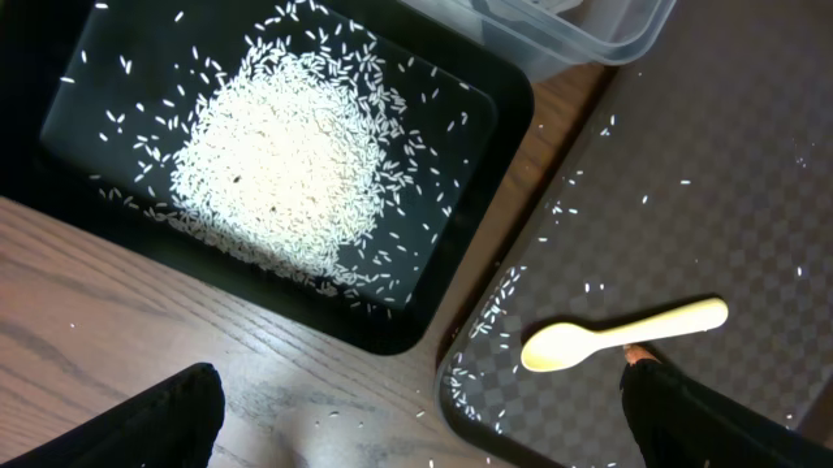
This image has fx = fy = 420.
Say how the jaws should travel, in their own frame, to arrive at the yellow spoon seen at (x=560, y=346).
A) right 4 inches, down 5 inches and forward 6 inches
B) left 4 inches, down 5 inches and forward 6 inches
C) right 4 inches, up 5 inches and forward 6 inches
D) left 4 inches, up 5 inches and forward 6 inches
A
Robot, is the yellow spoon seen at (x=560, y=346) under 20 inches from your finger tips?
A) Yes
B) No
A
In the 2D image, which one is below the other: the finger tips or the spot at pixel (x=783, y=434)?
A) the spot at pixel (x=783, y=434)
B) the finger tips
A
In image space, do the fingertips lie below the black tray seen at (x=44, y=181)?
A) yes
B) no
A
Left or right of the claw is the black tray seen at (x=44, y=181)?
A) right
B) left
B
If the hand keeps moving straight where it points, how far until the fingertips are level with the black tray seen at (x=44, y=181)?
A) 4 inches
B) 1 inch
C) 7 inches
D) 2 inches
C
